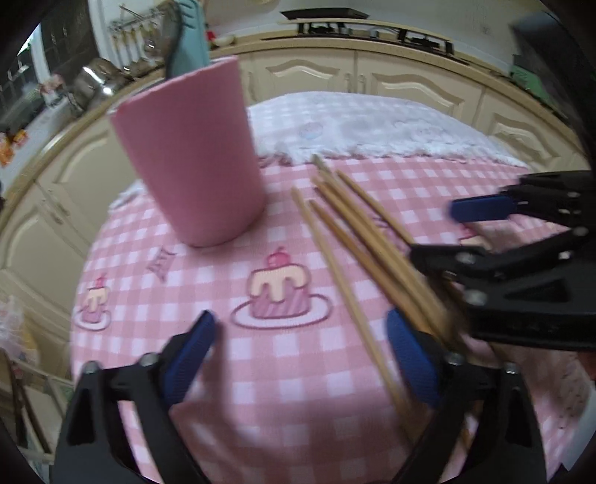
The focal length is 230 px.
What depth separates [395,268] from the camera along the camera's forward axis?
0.12 m

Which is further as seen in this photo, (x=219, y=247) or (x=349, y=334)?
(x=219, y=247)

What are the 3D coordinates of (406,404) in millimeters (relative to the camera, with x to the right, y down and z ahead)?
(52, 76, 85)

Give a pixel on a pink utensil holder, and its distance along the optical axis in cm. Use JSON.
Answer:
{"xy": [194, 156], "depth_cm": 9.7}

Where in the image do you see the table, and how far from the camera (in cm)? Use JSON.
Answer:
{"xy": [283, 402], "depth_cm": 9.2}

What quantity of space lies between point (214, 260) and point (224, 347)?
57mm

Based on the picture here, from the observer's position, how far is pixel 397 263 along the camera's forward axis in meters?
0.12

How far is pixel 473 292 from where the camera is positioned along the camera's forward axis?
0.07 metres

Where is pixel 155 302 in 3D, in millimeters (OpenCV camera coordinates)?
(-95, 35, 126)

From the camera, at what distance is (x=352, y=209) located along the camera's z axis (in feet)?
0.50

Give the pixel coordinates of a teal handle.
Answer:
(190,41)

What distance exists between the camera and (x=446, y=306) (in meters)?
0.11

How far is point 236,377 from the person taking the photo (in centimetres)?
10.0

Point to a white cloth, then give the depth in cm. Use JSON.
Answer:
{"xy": [373, 127], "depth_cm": 22.4}

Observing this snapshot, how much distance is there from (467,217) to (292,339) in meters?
0.15

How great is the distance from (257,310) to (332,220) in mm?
75

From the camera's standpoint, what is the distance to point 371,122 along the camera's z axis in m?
0.23

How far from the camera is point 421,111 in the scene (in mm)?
258

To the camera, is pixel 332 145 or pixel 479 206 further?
pixel 332 145

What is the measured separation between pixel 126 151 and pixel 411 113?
0.33 metres

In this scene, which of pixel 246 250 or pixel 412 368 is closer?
pixel 412 368
